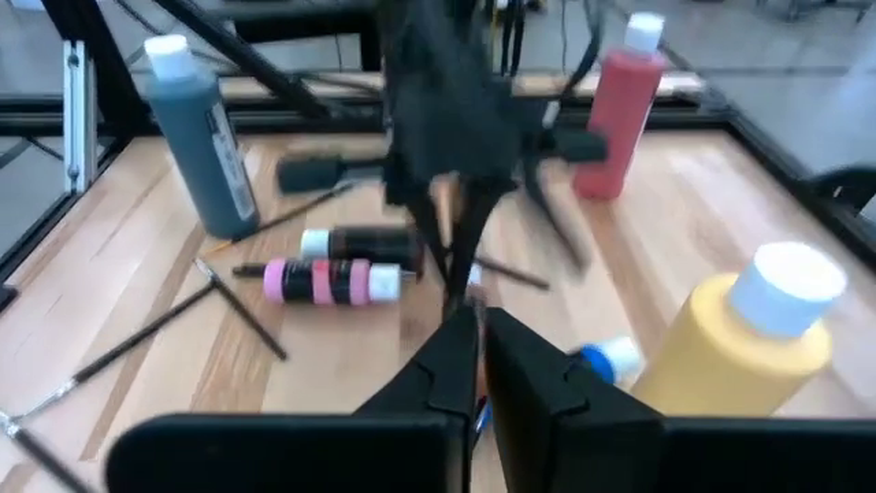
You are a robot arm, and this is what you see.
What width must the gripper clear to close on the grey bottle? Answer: 4.6 cm
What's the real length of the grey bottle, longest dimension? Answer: 16.4 cm
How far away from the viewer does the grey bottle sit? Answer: 30.9 cm
